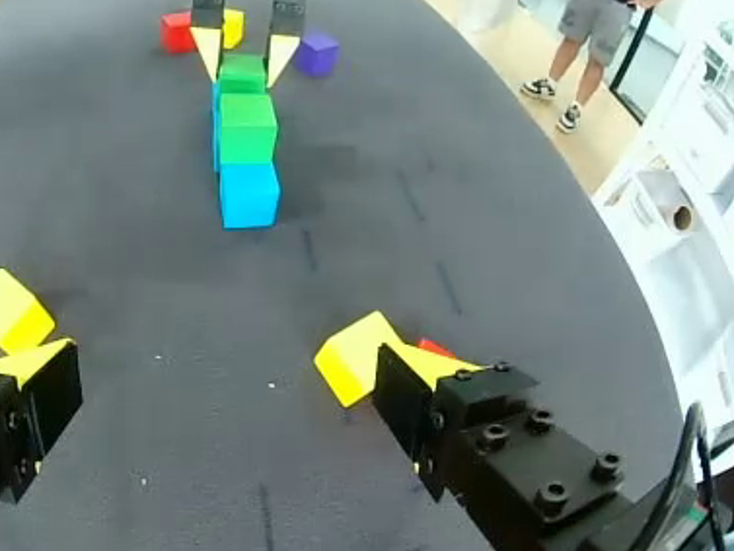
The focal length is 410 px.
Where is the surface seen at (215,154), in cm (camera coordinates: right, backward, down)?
(-10.0, -25.2, -8.0)

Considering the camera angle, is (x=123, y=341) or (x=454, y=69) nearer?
(x=123, y=341)

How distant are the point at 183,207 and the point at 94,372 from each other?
114mm

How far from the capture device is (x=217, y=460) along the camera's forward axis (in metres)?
0.16

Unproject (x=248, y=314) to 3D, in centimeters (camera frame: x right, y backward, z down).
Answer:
(-6.0, -20.6, 2.1)

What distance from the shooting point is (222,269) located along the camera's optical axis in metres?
0.21

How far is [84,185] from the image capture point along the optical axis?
21.3cm

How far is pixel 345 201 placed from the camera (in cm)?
26.5

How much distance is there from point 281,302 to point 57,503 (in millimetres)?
154

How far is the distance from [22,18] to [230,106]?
41.7 centimetres

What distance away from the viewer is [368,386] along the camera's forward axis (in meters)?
0.18

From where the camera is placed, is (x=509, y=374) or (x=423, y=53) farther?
(x=423, y=53)

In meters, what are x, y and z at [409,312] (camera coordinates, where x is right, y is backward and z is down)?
(0.025, -0.235, 0.021)

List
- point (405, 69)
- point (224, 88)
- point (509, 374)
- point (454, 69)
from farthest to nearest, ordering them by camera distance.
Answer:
point (454, 69) → point (405, 69) → point (224, 88) → point (509, 374)

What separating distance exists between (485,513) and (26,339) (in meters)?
0.20

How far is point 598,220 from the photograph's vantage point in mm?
337

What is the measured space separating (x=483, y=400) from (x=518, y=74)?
8.602 feet

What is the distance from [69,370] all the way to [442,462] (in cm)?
9.6

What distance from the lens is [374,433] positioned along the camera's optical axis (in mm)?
193

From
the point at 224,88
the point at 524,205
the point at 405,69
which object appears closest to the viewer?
the point at 224,88

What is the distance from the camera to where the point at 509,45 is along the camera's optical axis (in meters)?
2.45

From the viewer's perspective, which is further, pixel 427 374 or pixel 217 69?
pixel 217 69

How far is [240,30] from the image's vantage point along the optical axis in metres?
0.33
